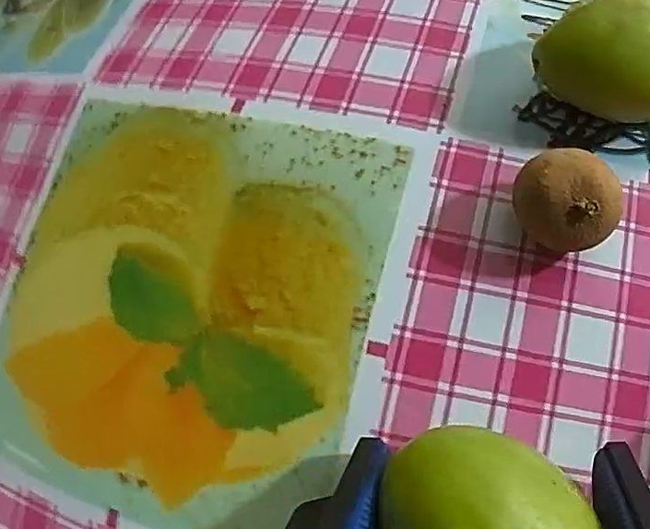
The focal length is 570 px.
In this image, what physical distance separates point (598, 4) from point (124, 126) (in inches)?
5.73

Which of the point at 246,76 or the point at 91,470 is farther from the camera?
the point at 246,76

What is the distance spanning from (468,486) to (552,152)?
0.266 feet

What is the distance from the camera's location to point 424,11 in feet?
0.563

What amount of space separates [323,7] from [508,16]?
0.062m

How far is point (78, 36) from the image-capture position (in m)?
0.194

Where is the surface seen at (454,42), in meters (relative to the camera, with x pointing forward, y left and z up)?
(0.166, -0.037, 0.070)

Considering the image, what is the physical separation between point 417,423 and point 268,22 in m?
0.135

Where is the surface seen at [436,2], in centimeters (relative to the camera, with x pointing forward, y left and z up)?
(17.2, -3.2, 8.8)

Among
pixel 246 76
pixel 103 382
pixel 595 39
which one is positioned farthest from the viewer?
pixel 246 76

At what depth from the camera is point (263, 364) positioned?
0.140m

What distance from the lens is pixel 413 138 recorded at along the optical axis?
15.5 cm

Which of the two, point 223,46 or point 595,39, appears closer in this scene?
point 595,39

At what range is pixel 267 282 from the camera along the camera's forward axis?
0.147 meters

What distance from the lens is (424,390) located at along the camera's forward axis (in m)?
0.131

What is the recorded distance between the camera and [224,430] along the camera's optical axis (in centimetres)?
13.6

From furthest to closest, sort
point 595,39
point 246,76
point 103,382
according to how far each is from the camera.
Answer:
point 246,76
point 103,382
point 595,39

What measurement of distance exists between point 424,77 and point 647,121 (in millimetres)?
70

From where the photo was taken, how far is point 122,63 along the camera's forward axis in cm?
18.3

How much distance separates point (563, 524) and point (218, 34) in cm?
17.4

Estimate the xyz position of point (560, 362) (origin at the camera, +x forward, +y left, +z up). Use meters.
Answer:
(0.128, -0.057, -0.024)

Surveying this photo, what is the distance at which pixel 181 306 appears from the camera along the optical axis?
149mm
